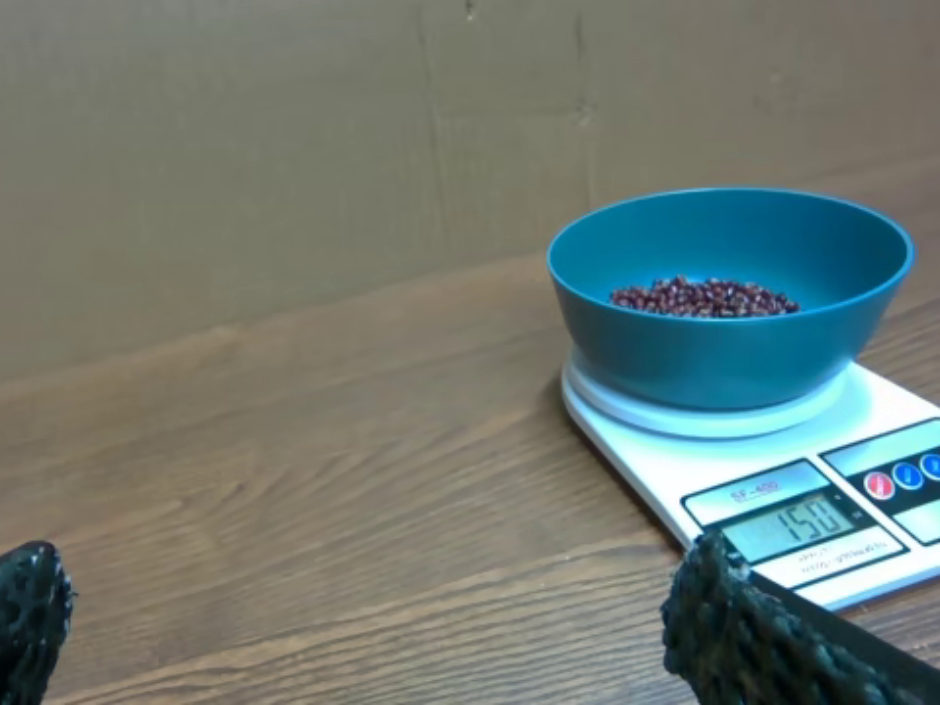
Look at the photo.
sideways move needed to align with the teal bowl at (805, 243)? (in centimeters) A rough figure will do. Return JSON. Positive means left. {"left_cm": -24}
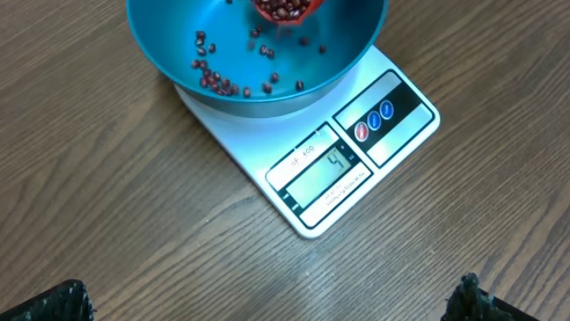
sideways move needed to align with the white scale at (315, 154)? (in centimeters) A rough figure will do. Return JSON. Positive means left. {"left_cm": -3}
